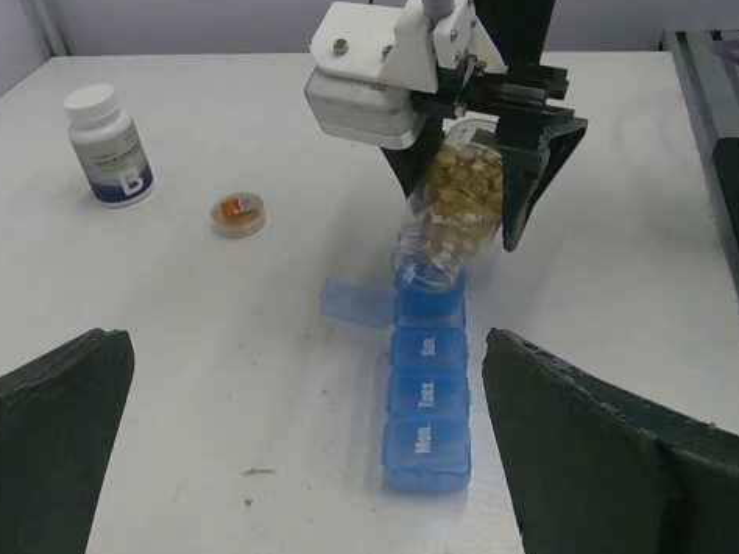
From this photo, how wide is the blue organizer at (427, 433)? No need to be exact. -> About 4 cm
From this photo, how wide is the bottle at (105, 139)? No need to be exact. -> About 5 cm
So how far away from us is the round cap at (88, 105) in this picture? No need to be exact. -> About 45 cm
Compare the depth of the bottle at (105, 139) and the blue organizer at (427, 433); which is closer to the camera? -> The blue organizer
